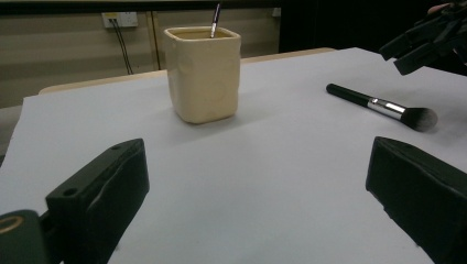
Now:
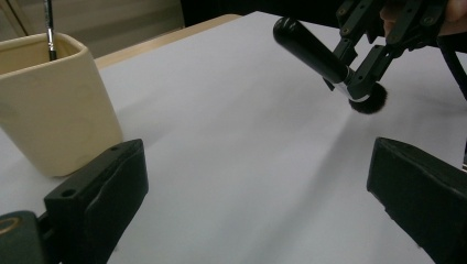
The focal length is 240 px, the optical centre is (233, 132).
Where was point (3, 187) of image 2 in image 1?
[156, 121]
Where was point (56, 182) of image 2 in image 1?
[189, 127]
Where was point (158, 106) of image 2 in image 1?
[262, 97]
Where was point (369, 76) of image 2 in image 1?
moved
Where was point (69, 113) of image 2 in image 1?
[216, 76]
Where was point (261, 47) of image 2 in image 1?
[356, 74]
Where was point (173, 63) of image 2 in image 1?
[275, 73]
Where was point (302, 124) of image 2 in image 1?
[391, 134]
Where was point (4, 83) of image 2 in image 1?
[195, 44]
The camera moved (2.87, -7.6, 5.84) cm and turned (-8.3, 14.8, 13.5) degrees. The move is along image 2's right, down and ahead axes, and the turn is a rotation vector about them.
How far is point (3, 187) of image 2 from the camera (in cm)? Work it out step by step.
Same point in image 1: (156, 121)
Lens distortion: small
With the camera's turn undone = (156, 121) rotated by (8.3, -14.8, -13.5) degrees = (74, 111)
Parallax in y = 111 − 187 = -76 px
Pixels from centre = 111 − 132 = -21 px
Depth = (focal length × move down − pixels from centre × move ahead) / parallax = (240 × (-7.6) − (-21) × 5.84) / (-76) = (-1824 − (-122.64)) / (-76) = -1701.36 / (-76) = 22.4 cm
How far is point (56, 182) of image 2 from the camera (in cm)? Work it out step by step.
Same point in image 1: (189, 127)
Lens distortion: small
With the camera's turn undone = (189, 127) rotated by (8.3, -14.8, -13.5) degrees = (115, 109)
Parallax in y = 109 − 182 = -73 px
Pixels from centre = 109 − 132 = -23 px
Depth = (focal length × move down − pixels from centre × move ahead) / parallax = (240 × (-7.6) − (-23) × 5.84) / (-73) = (-1824 − (-134.32)) / (-73) = -1689.68 / (-73) = 23.1 cm
